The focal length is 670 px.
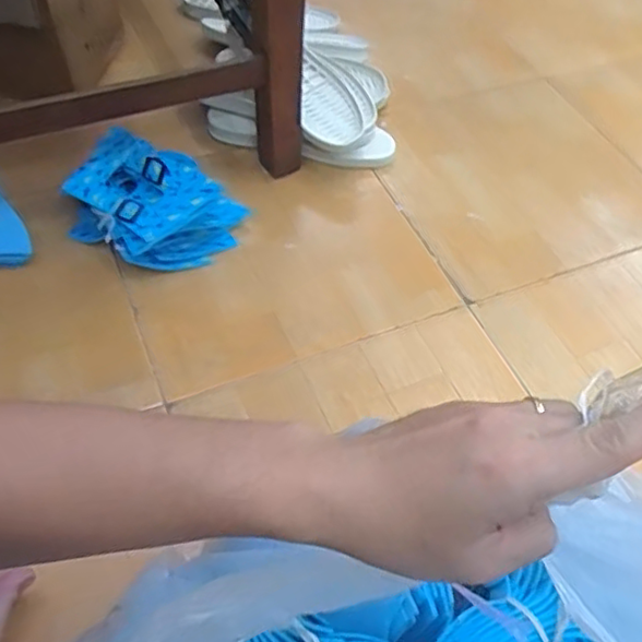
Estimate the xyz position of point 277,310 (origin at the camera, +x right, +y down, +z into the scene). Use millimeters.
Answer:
(-55, -13, 859)

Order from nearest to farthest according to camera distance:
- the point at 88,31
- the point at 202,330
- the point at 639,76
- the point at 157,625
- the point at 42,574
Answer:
the point at 157,625
the point at 42,574
the point at 202,330
the point at 88,31
the point at 639,76

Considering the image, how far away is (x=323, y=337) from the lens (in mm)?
834

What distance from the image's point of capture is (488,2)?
1.369 meters

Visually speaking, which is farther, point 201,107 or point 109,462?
point 201,107

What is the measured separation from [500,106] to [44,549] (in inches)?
42.43

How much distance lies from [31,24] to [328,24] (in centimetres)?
51.8

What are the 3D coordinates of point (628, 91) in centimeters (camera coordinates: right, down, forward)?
(55.4, -41.4, 121.2)

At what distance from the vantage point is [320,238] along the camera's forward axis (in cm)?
94.8

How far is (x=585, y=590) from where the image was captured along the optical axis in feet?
1.080

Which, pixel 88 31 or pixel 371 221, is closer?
pixel 371 221

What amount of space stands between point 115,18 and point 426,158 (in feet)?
1.991

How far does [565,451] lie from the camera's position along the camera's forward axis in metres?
0.246

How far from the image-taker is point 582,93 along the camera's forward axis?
1205 mm

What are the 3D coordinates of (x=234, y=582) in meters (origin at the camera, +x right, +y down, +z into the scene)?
(-0.043, 0.130, 0.334)

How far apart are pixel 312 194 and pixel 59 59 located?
42.9 cm

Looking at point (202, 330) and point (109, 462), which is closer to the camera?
point (109, 462)

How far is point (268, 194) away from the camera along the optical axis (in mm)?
988

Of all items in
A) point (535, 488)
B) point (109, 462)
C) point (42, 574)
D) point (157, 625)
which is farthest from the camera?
point (42, 574)

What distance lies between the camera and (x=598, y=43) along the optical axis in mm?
1295

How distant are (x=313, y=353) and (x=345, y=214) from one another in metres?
0.256

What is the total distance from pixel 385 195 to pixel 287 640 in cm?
66.2

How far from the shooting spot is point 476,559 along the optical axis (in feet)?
0.868
